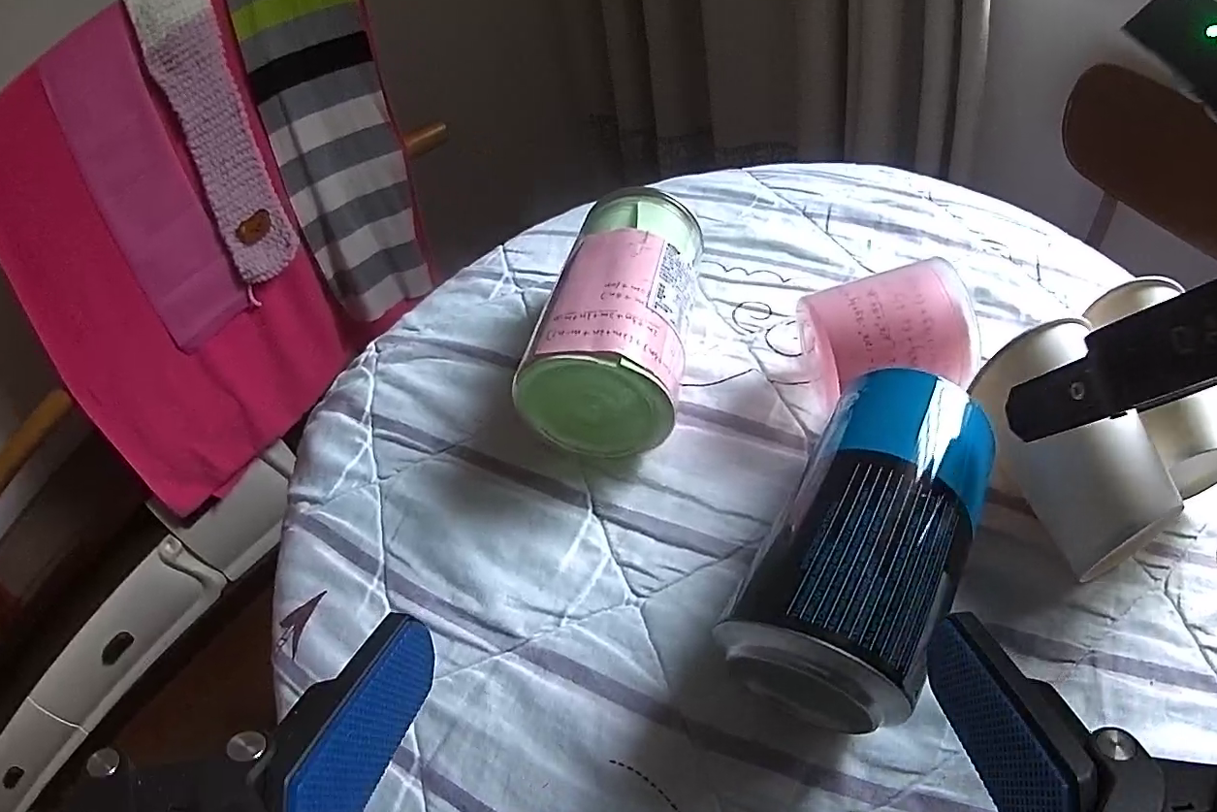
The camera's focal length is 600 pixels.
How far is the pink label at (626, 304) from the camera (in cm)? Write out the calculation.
Physical size: about 5.5 cm
Endpoints: (557, 284), (682, 321)
Apparent size = sqrt((682 - 557)^2 + (321 - 284)^2) = 130 px
Depth = focal length * physical size / apparent size = 600 * 5.5 / 130 = 25.4 cm
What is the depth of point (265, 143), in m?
0.63
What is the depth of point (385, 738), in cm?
8.8
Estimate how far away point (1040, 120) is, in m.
0.63
